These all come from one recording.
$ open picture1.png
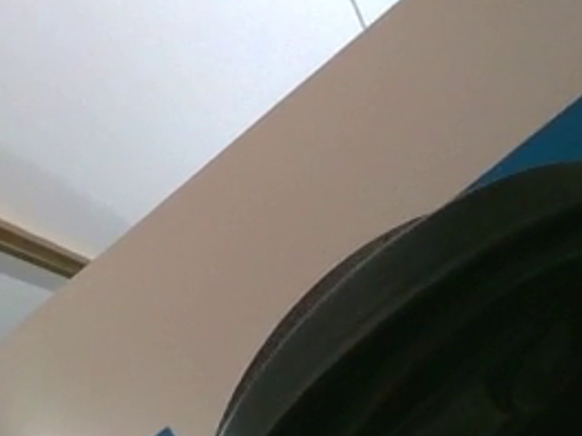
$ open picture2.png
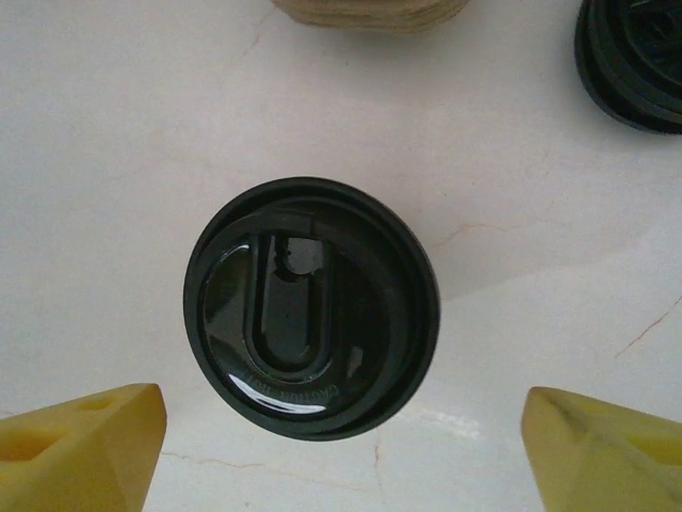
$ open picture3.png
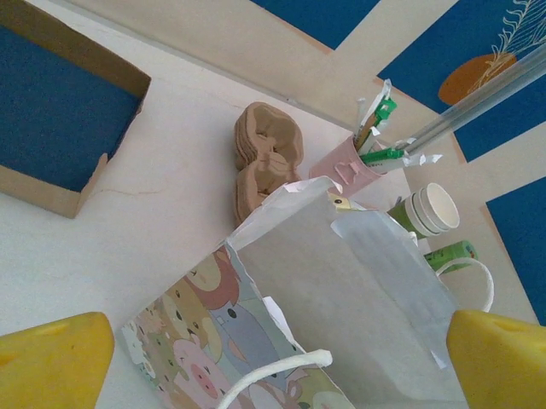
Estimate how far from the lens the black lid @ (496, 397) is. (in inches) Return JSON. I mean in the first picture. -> {"value_in": 4.6}
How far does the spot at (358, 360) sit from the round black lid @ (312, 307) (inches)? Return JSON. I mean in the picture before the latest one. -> {"value_in": 0.8}
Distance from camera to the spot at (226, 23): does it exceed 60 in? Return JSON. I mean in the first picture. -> {"value": true}
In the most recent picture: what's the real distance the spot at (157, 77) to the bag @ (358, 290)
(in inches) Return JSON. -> {"value_in": 17.7}
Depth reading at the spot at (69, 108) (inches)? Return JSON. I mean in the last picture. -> {"value_in": 16.3}
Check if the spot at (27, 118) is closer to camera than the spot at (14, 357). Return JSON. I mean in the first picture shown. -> {"value": false}
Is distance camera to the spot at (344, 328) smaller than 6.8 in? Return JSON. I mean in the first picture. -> {"value": true}
